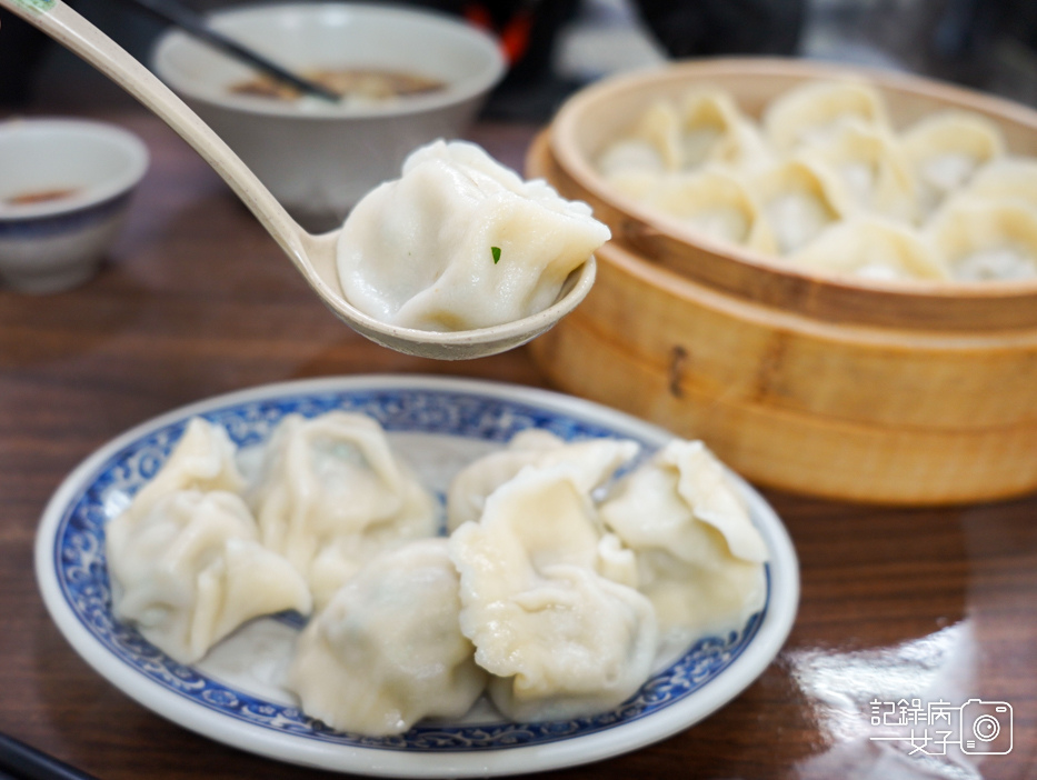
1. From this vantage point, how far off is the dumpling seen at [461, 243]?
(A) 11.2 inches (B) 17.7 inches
(A) 11.2 inches
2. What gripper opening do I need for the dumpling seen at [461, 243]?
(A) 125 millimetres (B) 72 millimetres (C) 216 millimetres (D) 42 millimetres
(D) 42 millimetres
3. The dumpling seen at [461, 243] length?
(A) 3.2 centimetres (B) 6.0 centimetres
(B) 6.0 centimetres
